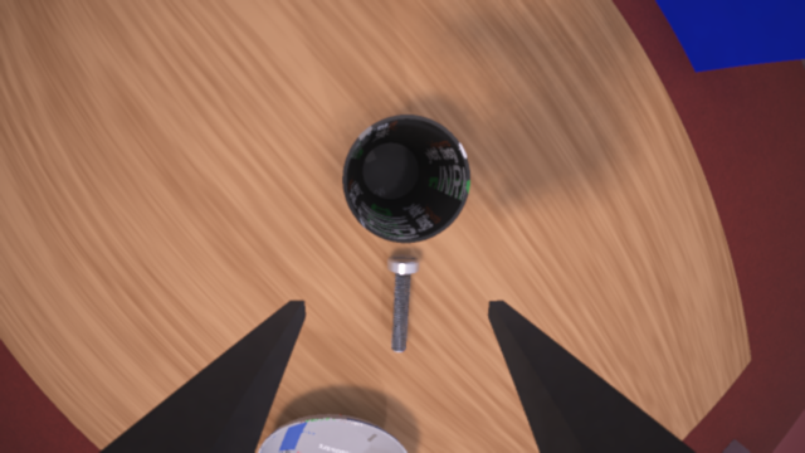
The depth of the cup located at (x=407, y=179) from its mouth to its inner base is 7.0 cm.
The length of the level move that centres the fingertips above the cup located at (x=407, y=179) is 4.6 cm.
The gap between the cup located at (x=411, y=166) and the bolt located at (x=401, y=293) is 2.9 cm.
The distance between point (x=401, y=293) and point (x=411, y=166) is 7.5 cm.
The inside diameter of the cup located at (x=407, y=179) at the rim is 4.9 cm.
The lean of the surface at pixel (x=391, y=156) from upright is 90°.
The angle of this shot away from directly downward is 13°.
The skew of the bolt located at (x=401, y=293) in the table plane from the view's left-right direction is 87°.
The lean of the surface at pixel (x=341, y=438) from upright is 90°.
